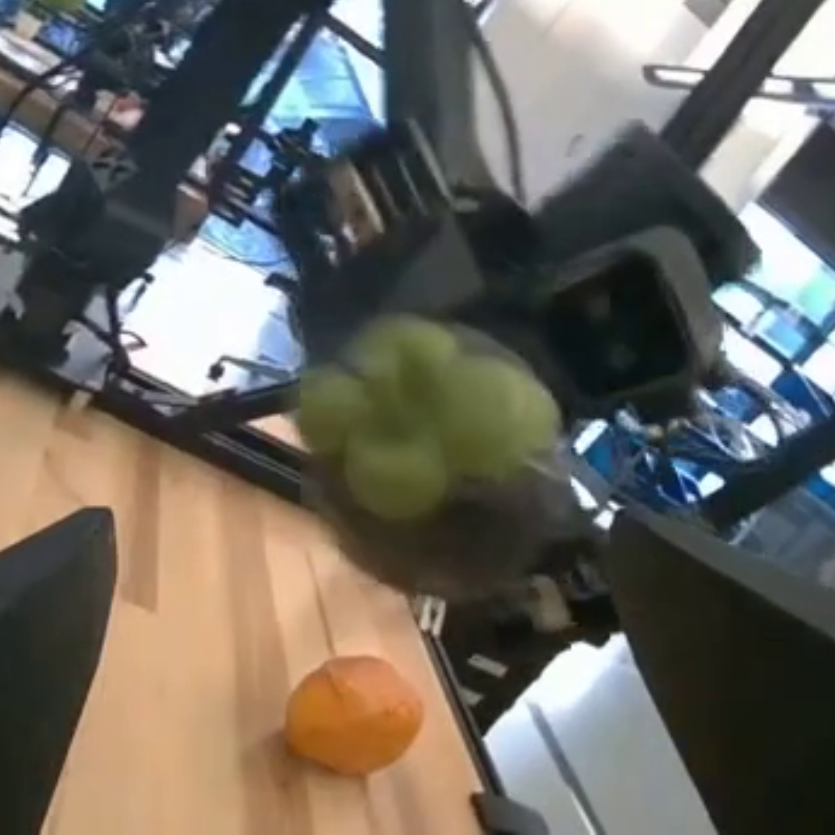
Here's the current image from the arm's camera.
**Starting a slow downward pan at the top of the picture, which would a viewer see before the other: the orange fruit at (356, 705) or the pale green fruit at (393, 461)?
Options: the orange fruit | the pale green fruit**
the pale green fruit

**Taking the top-left corner as the origin, which would have the minimum y pixel coordinate, the pale green fruit at (393, 461) or the orange fruit at (356, 705)?
Options: the pale green fruit | the orange fruit**
the pale green fruit

